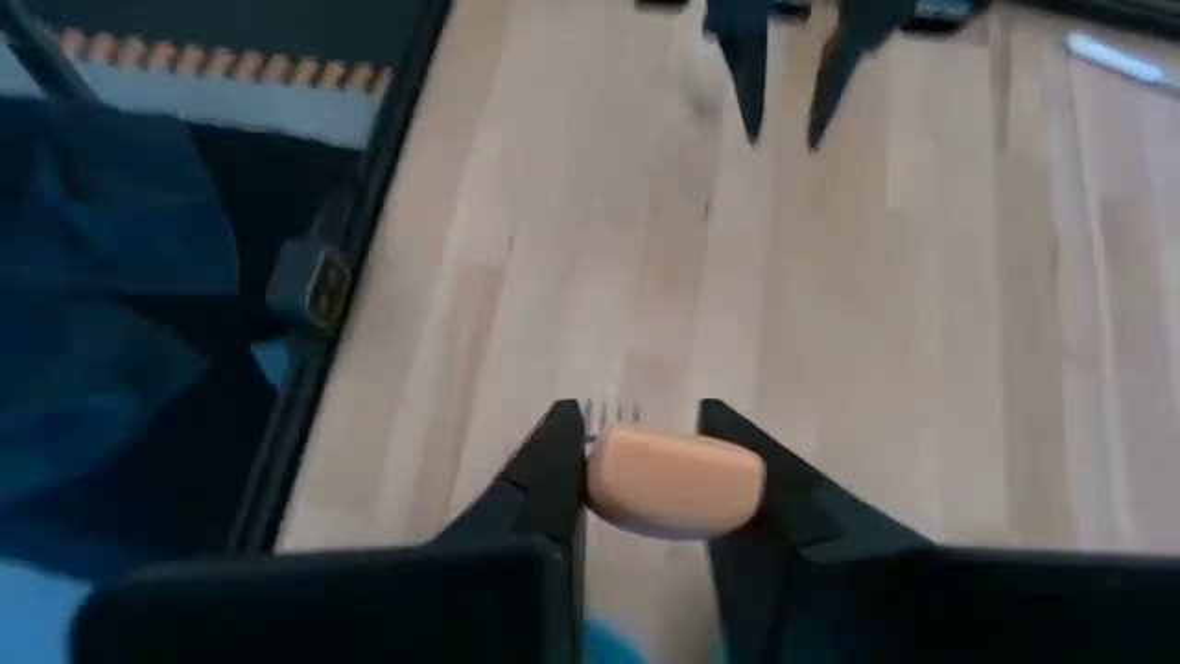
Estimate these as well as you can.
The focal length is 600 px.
Question: need width of the orange-handled fork at pixel (672, 476)
(a) 1.0 in
(b) 4.0 in
(c) 2.0 in
(d) 0.5 in
Answer: d

Question: From the image, estimate how long the orange-handled fork at pixel (672, 476) really is.
(a) 0.1 in
(b) 0.8 in
(c) 0.2 in
(d) 0.4 in
Answer: b

